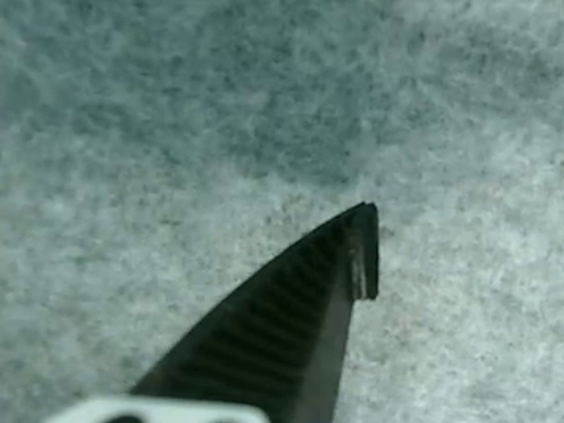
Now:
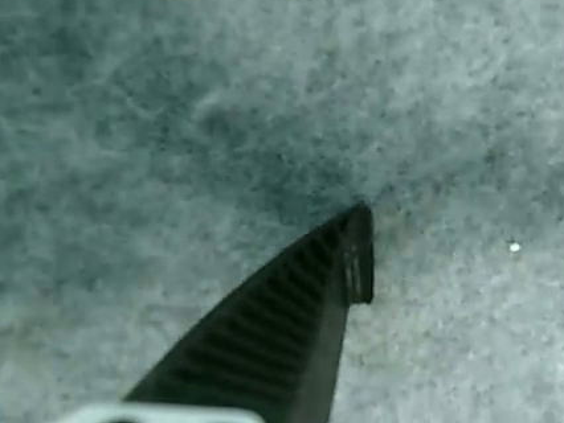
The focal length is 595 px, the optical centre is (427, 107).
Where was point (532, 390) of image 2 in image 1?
out of view
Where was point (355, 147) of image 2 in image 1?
out of view
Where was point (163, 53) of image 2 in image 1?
out of view
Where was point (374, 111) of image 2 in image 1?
out of view
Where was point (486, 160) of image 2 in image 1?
out of view
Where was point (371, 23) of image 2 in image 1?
out of view
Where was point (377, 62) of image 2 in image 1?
out of view
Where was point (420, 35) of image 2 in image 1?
out of view
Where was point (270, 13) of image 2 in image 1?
out of view
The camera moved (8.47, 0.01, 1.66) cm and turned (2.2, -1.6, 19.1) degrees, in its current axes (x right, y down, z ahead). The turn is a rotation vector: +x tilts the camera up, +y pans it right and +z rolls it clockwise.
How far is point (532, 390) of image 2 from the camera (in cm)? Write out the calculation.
Match in image 1: out of view, so can't triangulate
Depth by eye: about 12.7 cm
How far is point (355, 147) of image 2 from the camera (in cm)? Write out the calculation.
Match in image 1: out of view, so can't triangulate
Depth by eye: about 11.3 cm
